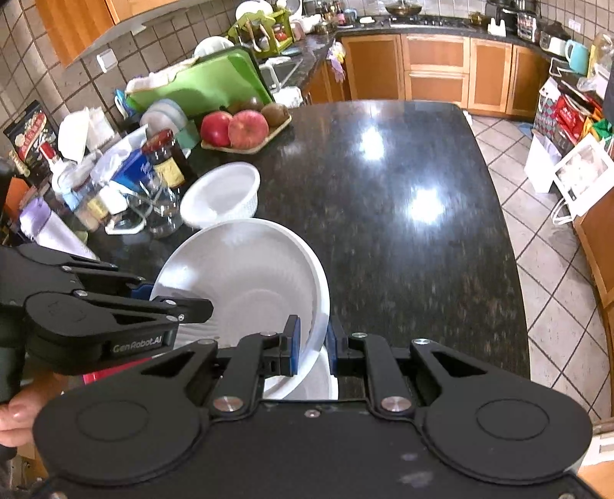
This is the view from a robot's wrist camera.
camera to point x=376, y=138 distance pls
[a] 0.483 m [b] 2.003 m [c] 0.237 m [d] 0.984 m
a
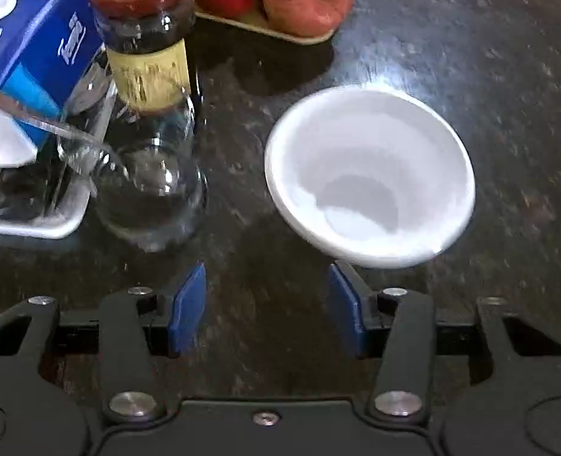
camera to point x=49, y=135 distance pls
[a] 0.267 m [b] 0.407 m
a
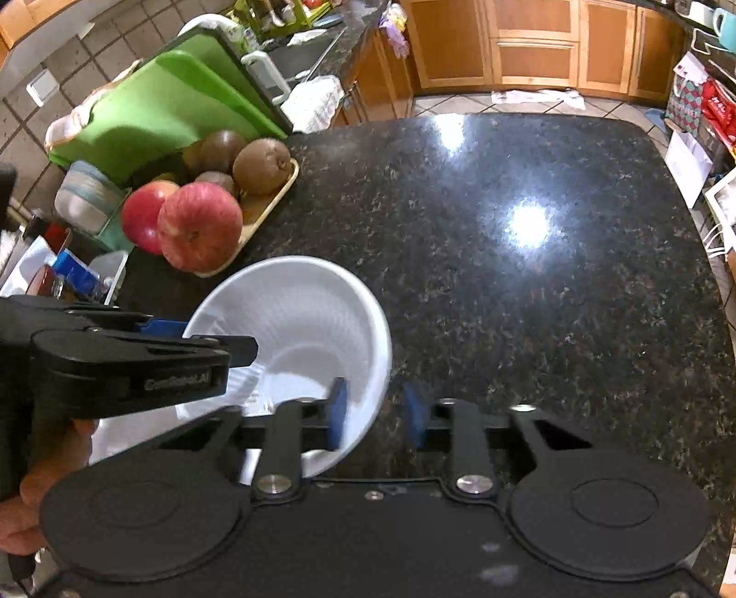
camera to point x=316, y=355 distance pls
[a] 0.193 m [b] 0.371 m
a
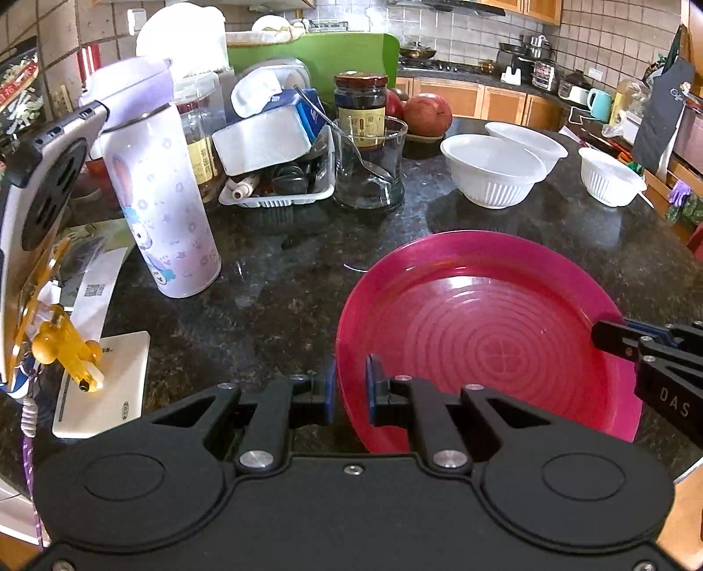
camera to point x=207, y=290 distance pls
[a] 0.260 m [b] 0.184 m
a
